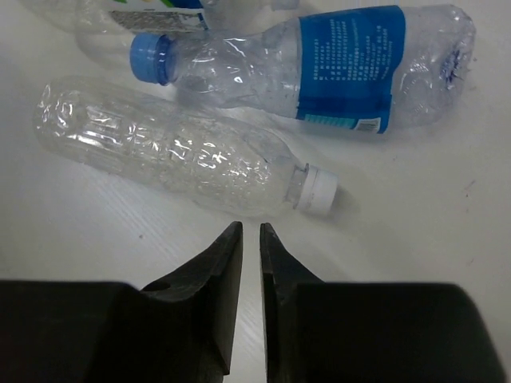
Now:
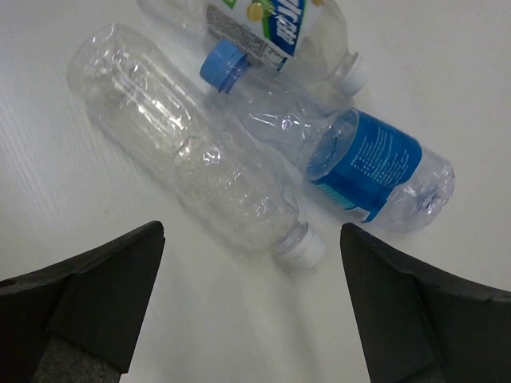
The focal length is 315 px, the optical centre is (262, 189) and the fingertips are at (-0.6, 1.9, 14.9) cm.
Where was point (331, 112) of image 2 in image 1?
[263, 38]
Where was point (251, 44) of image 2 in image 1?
[168, 22]
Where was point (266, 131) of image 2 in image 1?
[222, 94]
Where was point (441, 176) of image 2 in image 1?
[452, 28]
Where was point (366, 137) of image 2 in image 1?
[317, 40]
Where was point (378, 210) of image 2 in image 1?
[388, 110]
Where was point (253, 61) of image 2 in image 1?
[177, 37]
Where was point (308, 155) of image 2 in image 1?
[280, 95]
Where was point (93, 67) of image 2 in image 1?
[49, 126]
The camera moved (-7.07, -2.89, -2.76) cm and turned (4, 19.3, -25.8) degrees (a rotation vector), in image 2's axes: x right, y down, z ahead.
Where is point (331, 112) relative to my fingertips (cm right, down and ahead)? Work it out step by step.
Match in image 1: (263, 38)
Lens distortion: small
Corrected for the turn = (263, 38) rotated by (-4, -19.3, 25.8) degrees = (221, 53)
Disparity in x = 221 - 331 = -110 px
Pixels from centre = 221 - 262 = -41 px
Depth = (focal length · move right - pixels from centre · move ahead) / disparity = (315 · (-7.07) - (-41) · (-2.76)) / (-110) = (-2227.05 - 113.16) / (-110) = -2340.21 / (-110) = 21.3 cm
Right of the camera = (x - centre x) · depth / focal length = (331 - 262) · 21.3 / 315 = 4.7 cm
Down from the camera = (y - centre y) · depth / focal length = (112 - 189) · 21.3 / 315 = -5.2 cm
Offset = (right, down, depth) - fingertips = (4.7, -5.2, 21.3) - (-0.6, 1.9, 14.9) = (5.3, -7.1, 6.4) cm
Is that point where the fingertips would close? no
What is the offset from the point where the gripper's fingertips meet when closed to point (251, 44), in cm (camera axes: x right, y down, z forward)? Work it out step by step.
Match in image 1: (168, 22)
Lens distortion: small
Corrected for the turn = (168, 22) rotated by (-4, -19.3, 25.8) degrees = (137, -20)
Disparity in x = 137 - 251 = -114 px
Pixels from centre = 137 - 262 = -125 px
Depth = (focal length · move right - pixels from centre · move ahead) / disparity = (315 · (-7.07) - (-125) · (-2.76)) / (-114) = (-2227.05 - 345) / (-114) = -2572.05 / (-114) = 22.6 cm
Right of the camera = (x - centre x) · depth / focal length = (251 - 262) · 22.6 / 315 = -0.8 cm
Down from the camera = (y - centre y) · depth / focal length = (44 - 189) · 22.6 / 315 = -10.4 cm
Offset = (right, down, depth) - fingertips = (-0.8, -10.4, 22.6) - (-0.6, 1.9, 14.9) = (-0.2, -12.3, 7.7) cm
Is that point where the fingertips would close? no
